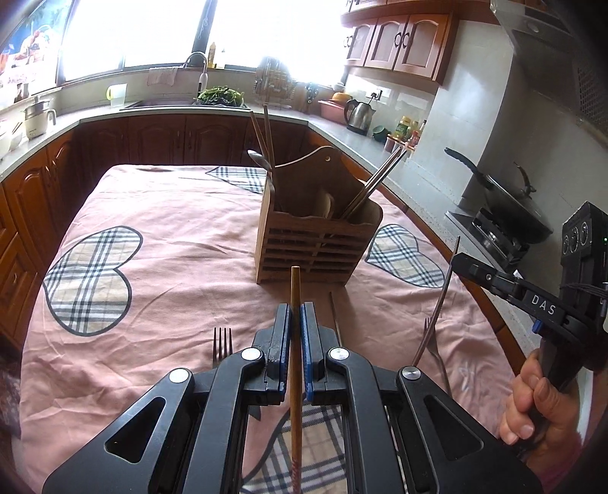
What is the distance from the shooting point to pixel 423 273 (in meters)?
0.422

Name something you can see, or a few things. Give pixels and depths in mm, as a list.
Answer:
- wooden chopstick (295, 365): 105 mm

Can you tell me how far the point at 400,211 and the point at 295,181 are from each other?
0.447 m

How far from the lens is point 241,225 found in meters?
0.406

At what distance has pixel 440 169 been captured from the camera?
81.1cm

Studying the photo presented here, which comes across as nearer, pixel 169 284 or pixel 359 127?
pixel 169 284

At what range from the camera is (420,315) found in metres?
0.344

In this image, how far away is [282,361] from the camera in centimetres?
7.4

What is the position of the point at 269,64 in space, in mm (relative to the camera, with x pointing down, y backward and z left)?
(-1265, -1238, 160)

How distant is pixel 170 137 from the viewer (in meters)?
1.084

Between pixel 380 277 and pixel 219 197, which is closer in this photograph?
pixel 380 277

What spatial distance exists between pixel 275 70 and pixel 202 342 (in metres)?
1.706

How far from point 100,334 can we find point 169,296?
10.5 centimetres

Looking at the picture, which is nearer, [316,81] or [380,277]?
[380,277]

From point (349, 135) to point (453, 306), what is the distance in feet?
3.648

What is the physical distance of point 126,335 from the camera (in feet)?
0.664

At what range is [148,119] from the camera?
958mm

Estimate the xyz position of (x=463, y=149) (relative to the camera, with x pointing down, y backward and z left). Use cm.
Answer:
(-39.3, -68.3, -67.5)
